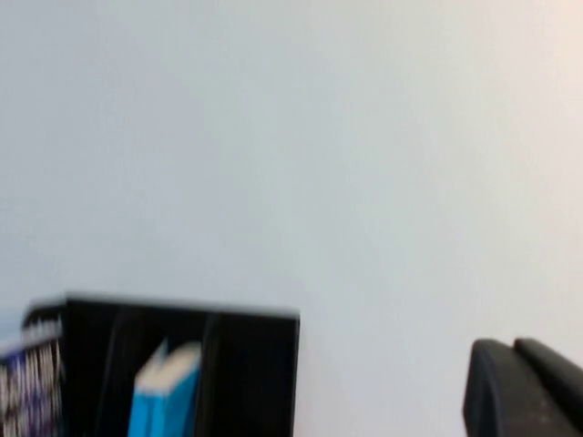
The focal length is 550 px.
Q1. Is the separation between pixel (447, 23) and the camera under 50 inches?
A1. Yes.

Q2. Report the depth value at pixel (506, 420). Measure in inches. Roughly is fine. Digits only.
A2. 3

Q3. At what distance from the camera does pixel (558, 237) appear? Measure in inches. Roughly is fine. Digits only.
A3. 23

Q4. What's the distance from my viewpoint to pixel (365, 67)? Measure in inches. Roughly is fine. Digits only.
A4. 23

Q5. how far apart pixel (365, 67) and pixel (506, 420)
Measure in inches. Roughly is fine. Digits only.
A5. 21

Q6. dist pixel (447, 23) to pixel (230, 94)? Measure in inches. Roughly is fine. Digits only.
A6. 9

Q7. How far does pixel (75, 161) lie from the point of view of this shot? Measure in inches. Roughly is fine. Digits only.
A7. 24

